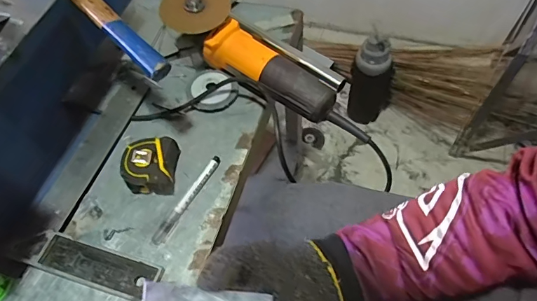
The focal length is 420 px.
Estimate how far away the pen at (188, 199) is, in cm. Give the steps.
Opposite edges: (217, 156), (154, 244)
Physical span parallel to the image plane ≈ 13.9 cm
Span in pixels = √((217 − 154)² + (244 − 156)²) = 108 px
Depth = focal length × physical span / span in pixels = 420 × 13.9 / 108 = 54.1 cm
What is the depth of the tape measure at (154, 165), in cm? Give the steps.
Opposite edges: (119, 164), (177, 164)
Physical span parallel to the image plane ≈ 7.6 cm
Span in pixels = 177 − 119 = 58 px
Depth = focal length × physical span / span in pixels = 420 × 7.6 / 58 = 55.0 cm
